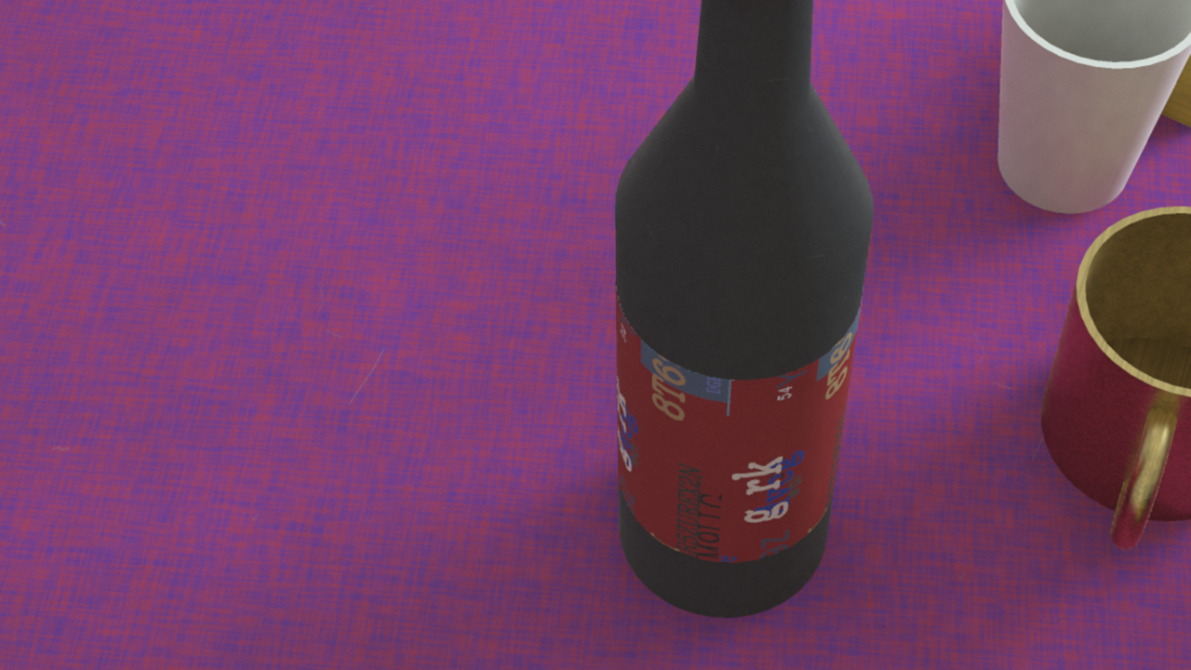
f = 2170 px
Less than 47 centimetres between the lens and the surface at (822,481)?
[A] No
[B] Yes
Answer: [A]
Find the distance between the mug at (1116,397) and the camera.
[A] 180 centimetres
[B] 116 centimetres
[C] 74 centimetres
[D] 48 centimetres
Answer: [C]
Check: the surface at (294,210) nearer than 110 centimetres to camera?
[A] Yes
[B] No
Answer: [A]
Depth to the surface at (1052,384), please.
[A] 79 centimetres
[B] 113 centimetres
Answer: [A]
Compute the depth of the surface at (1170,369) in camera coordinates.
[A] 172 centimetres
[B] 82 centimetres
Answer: [B]
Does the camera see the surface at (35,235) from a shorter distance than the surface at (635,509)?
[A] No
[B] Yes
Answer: [A]
